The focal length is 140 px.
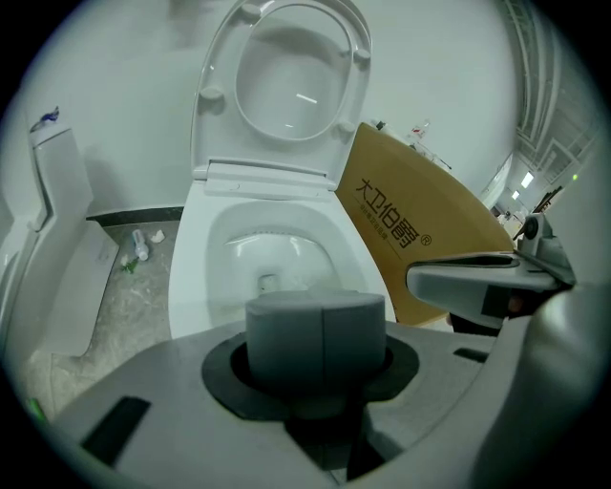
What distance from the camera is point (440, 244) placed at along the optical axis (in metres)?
0.33

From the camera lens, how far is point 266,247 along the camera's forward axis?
0.40 metres

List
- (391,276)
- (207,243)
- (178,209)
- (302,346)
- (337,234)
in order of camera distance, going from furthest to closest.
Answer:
(178,209) > (391,276) > (337,234) > (207,243) > (302,346)

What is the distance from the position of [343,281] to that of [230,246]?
0.896 ft

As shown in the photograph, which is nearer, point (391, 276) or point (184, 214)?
point (184, 214)

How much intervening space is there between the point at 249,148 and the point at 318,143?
16.3 centimetres

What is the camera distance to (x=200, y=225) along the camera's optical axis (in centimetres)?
20.9

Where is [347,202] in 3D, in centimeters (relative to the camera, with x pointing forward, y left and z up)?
(67.0, -20.0, 19.6)

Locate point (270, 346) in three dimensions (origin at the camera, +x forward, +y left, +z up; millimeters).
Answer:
(52, 15, -43)

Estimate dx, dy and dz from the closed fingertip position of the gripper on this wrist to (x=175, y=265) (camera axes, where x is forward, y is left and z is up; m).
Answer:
(0.046, 0.188, 0.024)

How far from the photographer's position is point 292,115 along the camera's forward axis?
279 millimetres

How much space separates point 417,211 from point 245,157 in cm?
50.7

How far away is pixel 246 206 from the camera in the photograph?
0.29m

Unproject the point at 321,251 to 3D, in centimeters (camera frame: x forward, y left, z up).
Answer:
(39.7, -4.1, -2.3)

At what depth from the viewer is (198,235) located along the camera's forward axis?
198 millimetres

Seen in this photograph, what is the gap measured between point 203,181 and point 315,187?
0.27 meters

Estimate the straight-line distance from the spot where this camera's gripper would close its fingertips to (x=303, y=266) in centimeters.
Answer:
31.6

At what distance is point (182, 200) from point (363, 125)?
94.9 centimetres

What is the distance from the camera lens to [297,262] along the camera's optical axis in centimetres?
43.1

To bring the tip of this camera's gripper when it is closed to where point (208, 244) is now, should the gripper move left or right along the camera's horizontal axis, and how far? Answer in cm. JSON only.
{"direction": "left", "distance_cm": 16.0}

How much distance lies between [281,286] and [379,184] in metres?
0.53

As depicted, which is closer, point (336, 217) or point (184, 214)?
point (184, 214)

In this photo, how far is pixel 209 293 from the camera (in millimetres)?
161

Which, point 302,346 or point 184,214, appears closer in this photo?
point 302,346

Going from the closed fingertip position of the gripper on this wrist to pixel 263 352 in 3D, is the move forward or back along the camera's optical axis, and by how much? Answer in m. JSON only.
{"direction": "back", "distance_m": 0.059}

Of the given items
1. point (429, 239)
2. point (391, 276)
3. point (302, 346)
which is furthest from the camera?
point (391, 276)

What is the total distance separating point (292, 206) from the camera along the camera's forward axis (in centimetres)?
34.0
